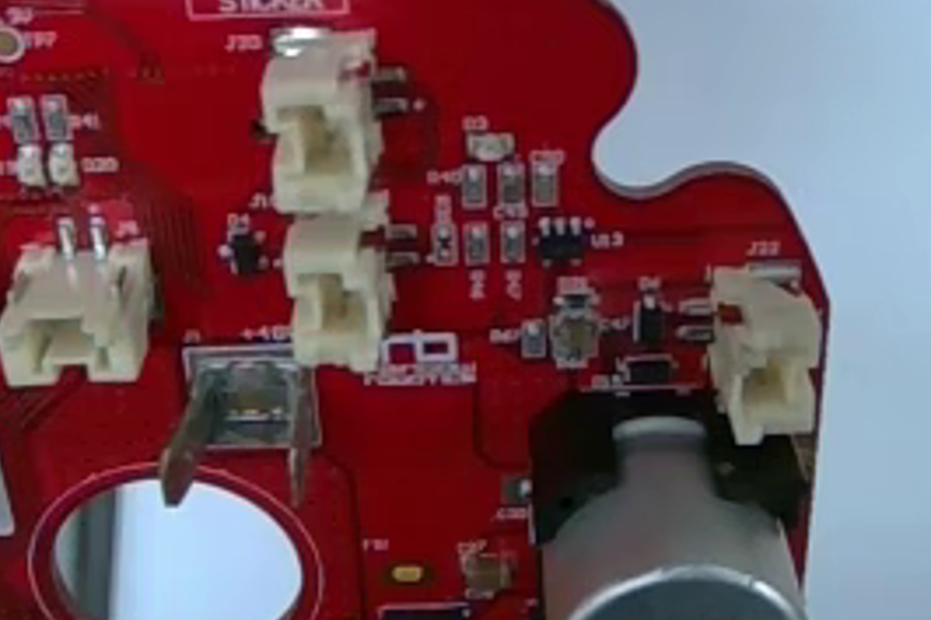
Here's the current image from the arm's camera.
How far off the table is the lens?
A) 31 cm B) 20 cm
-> B) 20 cm
